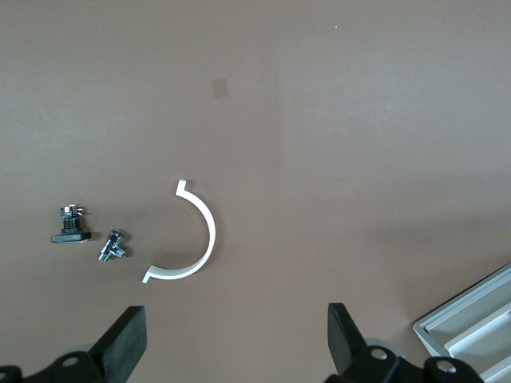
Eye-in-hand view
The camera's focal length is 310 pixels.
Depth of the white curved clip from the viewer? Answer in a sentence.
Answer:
It's 54.1 cm away.
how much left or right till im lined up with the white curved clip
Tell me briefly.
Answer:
For the white curved clip: 7.3 cm to the left.
